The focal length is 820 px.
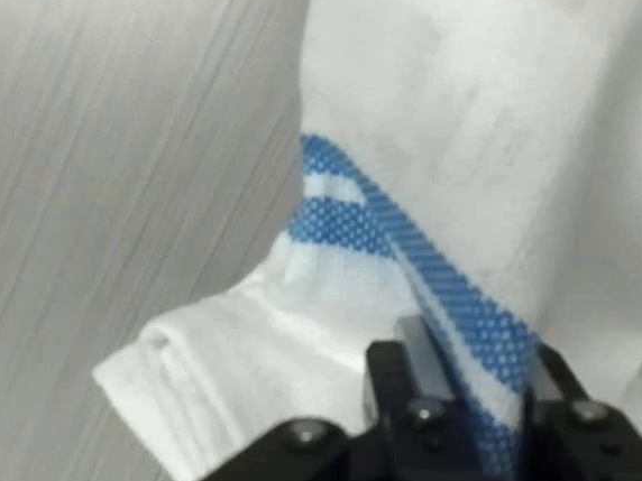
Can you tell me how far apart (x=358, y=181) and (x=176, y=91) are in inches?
3.22

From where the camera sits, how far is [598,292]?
182 millimetres

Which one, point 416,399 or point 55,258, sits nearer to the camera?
point 416,399

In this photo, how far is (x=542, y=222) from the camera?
15.9 centimetres

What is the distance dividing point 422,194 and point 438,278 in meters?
0.018

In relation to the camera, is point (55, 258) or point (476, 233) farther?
point (55, 258)

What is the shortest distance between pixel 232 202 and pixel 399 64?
0.294 ft

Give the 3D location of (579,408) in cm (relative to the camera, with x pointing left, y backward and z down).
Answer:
(-4.1, -12.9, 2.7)

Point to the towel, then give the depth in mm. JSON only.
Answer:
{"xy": [460, 70], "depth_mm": 164}

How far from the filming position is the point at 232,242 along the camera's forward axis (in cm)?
25.0

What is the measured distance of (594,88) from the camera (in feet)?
0.519

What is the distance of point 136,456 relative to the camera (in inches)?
10.56

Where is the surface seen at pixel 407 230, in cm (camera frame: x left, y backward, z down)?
(-1.8, -17.5, -0.2)

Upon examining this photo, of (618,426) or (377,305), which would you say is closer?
(618,426)

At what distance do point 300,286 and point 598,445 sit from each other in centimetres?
9.5

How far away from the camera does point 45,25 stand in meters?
0.242

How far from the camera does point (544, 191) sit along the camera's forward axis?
159 mm

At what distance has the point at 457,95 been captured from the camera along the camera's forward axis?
0.543ft
